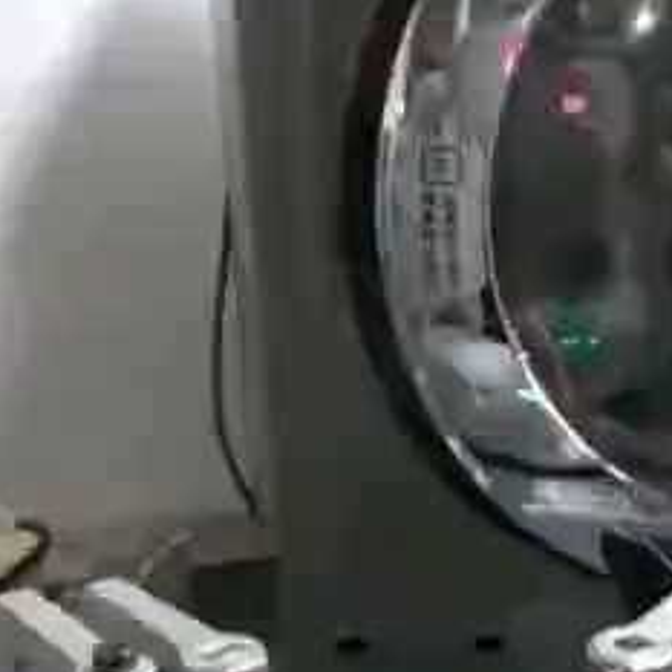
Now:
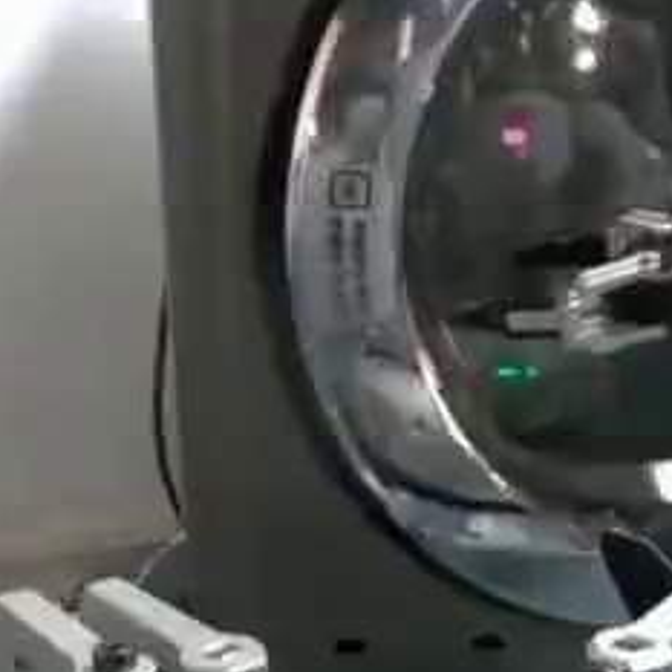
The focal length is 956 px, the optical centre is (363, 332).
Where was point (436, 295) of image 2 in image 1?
[518, 267]
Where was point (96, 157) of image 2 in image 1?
[152, 132]
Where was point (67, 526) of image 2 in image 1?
[134, 495]
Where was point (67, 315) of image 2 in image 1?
[128, 290]
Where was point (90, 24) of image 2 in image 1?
out of view
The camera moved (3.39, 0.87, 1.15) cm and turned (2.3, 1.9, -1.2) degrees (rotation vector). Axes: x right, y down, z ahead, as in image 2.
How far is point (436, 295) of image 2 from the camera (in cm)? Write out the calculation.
Same point in image 1: (518, 267)
Lens distortion: small
With the camera's turn undone = (518, 267) rotated by (-2.3, -1.9, 1.2) degrees = (486, 309)
Shift in x = 486 - 436 = 50 px
Pixels from centre = 486 - 363 = 123 px
Depth = (focal length × move right - pixels from centre × move ahead) / shift = (956 × 3.39 - 123 × 1.15) / 50 = (3240.84 - 141.45) / 50 = 3099.39 / 50 = 62.0 cm
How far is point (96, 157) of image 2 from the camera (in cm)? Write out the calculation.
Same point in image 1: (152, 132)
Lens distortion: small
With the camera's turn undone = (152, 132) rotated by (-2.3, -1.9, 1.2) degrees = (124, 166)
Shift in x = 124 - 96 = 28 px
Pixels from centre = 124 - 363 = -239 px
Depth = (focal length × move right - pixels from centre × move ahead) / shift = (956 × 3.39 - (-239) × 1.15) / 28 = (3240.84 - (-274.85)) / 28 = 3515.69 / 28 = 125.6 cm
